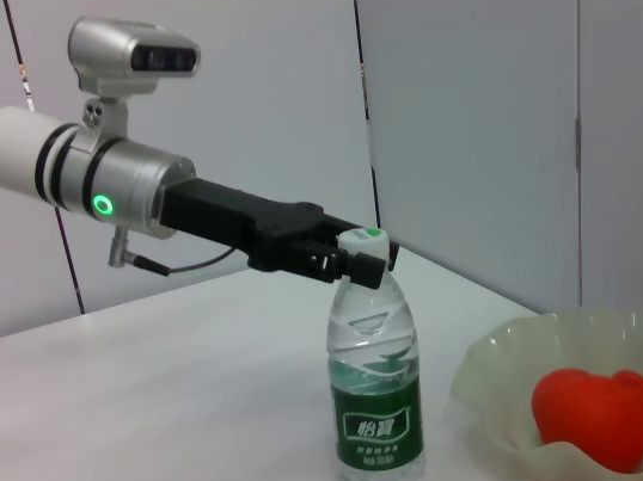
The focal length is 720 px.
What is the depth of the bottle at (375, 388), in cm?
46.0
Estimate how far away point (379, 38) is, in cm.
91.9
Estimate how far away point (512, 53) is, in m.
0.71
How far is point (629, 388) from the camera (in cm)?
50.1
